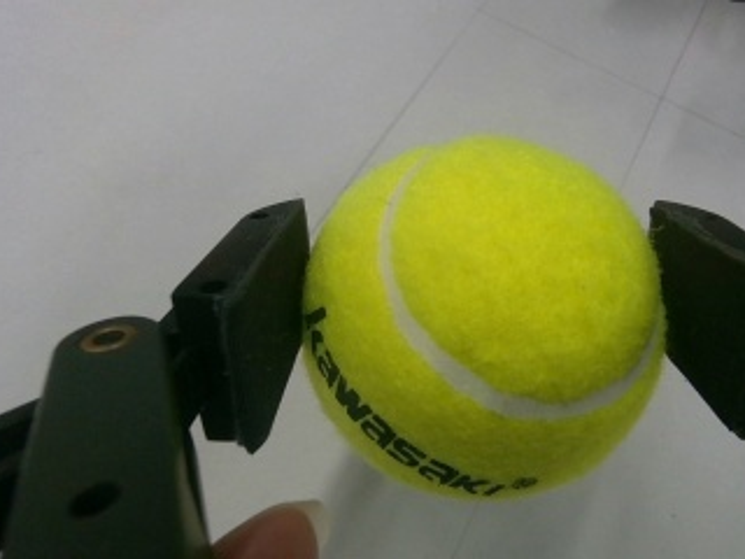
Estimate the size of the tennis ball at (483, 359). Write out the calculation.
Physical size ≈ 6.4 cm
Edges: (483, 138), (483, 497)
Apparent size = 497 − 138 = 359 px
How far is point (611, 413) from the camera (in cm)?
8.4
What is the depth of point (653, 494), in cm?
16.0
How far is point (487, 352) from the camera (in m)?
0.076
